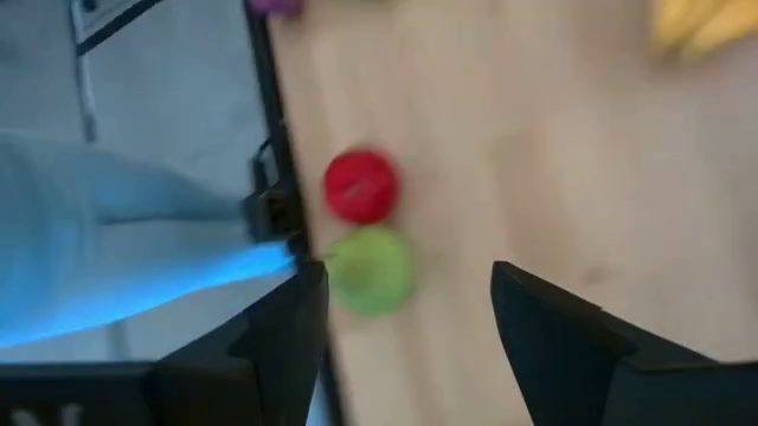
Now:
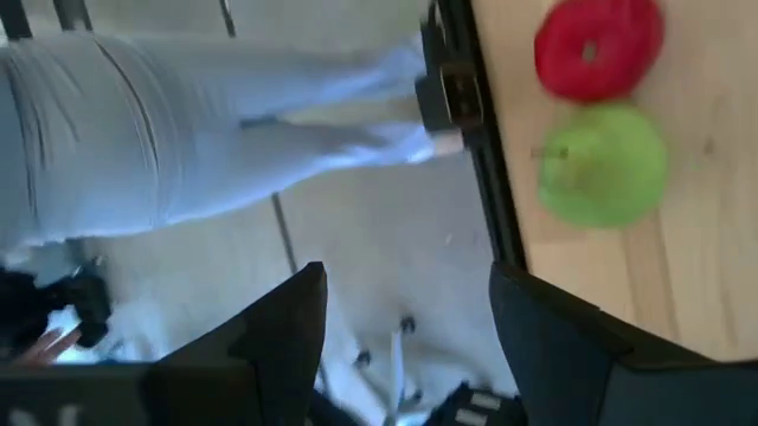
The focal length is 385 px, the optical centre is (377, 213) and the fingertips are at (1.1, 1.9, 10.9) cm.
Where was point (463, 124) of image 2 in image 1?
[281, 236]
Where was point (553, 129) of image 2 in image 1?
[342, 240]
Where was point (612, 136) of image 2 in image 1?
[380, 247]
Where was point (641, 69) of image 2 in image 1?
[389, 205]
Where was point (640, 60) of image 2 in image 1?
[387, 199]
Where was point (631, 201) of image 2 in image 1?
[389, 292]
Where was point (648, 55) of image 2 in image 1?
[393, 196]
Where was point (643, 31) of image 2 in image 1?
[386, 181]
